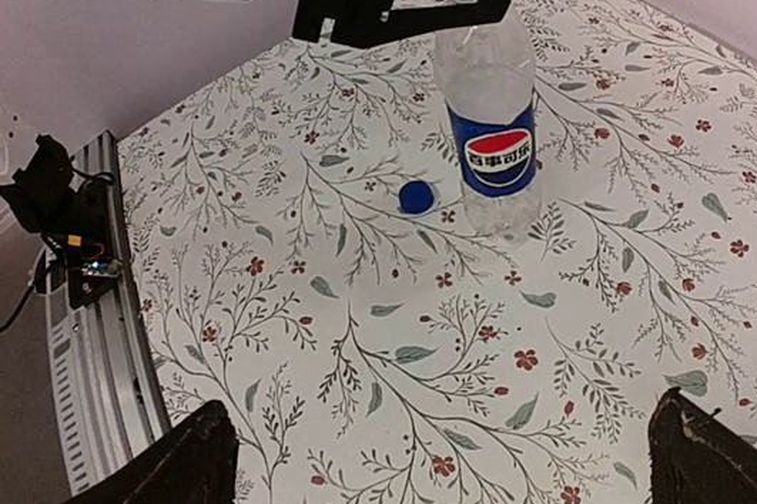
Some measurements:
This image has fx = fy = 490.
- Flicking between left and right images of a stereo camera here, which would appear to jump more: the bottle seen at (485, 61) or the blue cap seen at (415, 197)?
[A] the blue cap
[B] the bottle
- [B] the bottle
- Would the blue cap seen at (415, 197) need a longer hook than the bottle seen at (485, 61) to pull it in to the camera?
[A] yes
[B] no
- [A] yes
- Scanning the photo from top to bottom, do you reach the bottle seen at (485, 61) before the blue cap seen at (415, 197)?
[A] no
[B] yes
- [B] yes
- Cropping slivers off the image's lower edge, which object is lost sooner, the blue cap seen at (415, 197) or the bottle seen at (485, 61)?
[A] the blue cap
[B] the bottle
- [A] the blue cap
